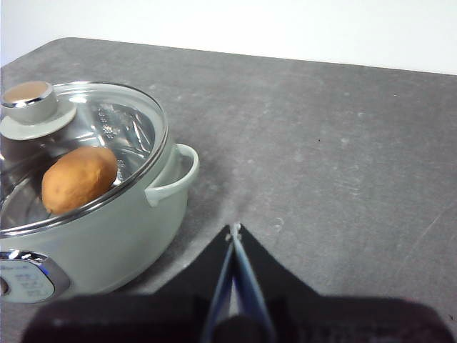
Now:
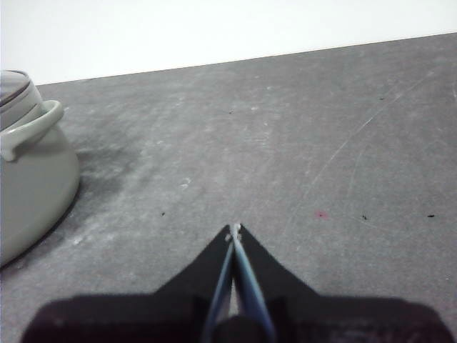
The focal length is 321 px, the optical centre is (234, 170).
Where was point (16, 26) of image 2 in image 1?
out of view
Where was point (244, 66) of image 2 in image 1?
[333, 74]
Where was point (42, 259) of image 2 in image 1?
[158, 277]
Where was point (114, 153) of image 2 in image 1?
[208, 164]
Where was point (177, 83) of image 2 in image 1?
[262, 81]
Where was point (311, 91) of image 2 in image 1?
[405, 133]
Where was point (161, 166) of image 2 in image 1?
[254, 195]
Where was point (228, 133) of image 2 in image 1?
[318, 169]
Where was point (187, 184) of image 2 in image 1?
[280, 225]
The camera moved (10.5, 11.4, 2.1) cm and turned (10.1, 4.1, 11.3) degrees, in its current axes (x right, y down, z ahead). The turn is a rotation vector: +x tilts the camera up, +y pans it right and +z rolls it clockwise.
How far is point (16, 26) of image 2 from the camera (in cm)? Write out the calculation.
In image 1: out of view, so can't triangulate
Depth by eye ≈ 80.3 cm
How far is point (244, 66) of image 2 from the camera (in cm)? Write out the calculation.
In image 1: (333, 74)
Lens distortion: small
Corrected for the turn = (333, 74) rotated by (-10.1, -4.1, -11.3) degrees = (291, 120)
Parallax in y = 120 − 66 = 54 px
Pixels from centre = 120 − 170 = -50 px
Depth = (focal length × move down − pixels from centre × move ahead) ÷ parallax = (321 × 11.4 − (-50) × 2.1) ÷ 54 = (3659.4 − (-105)) ÷ 54 = 3764.4 ÷ 54 = 69.7 cm
